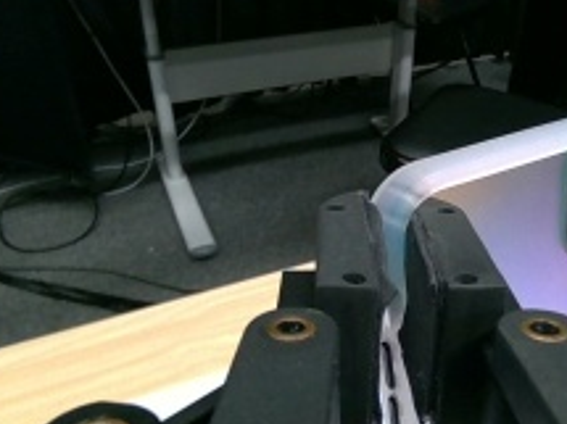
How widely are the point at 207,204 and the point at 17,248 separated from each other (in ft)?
1.607

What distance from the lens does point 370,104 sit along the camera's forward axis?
7.195ft

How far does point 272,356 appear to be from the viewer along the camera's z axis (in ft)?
0.227

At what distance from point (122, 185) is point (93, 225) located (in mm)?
199

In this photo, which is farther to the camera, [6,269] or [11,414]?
[6,269]

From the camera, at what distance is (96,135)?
192.3cm

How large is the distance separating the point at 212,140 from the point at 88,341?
1.602 m

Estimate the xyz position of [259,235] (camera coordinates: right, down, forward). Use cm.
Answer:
(-5.8, 6.4, 153.0)

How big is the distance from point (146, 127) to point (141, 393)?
5.528ft

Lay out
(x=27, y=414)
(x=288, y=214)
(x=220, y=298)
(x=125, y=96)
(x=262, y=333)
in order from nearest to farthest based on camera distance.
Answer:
(x=262, y=333)
(x=27, y=414)
(x=220, y=298)
(x=288, y=214)
(x=125, y=96)

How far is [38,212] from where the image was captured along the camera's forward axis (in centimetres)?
165.4

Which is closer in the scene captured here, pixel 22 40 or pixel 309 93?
pixel 22 40

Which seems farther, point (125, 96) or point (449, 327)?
point (125, 96)

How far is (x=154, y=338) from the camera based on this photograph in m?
0.402

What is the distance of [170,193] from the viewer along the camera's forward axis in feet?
5.386

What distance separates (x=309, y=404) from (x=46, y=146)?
1673 mm

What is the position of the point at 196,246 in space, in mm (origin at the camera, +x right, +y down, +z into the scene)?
(-210, 87, 1452)

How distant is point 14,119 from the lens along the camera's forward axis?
1575mm

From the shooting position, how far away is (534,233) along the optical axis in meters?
0.154

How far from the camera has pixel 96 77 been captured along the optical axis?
71.99 inches

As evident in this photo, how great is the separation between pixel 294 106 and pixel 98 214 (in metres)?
0.874

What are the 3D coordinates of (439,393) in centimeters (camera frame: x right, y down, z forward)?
(2.3, 2.7, 8.2)

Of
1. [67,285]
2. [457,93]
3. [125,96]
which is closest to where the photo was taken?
[457,93]
